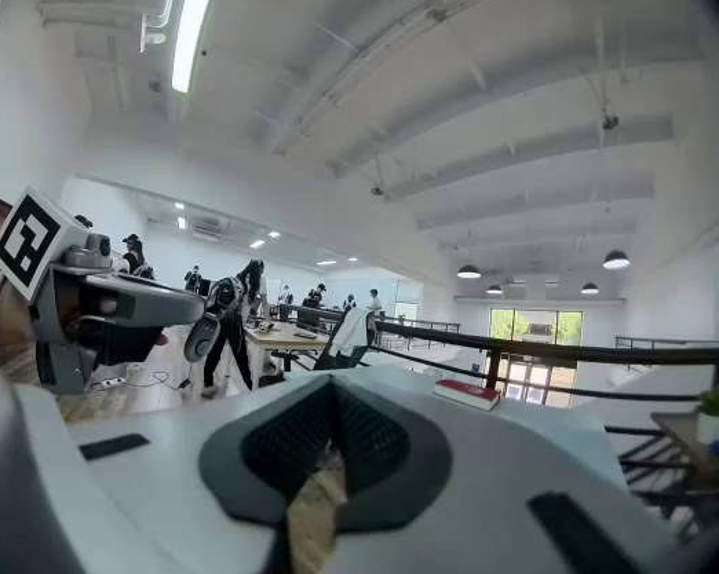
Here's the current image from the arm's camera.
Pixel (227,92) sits 1.7 metres from the camera.
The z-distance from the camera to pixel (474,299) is 6.3 metres.
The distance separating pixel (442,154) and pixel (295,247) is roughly 4.3 metres.
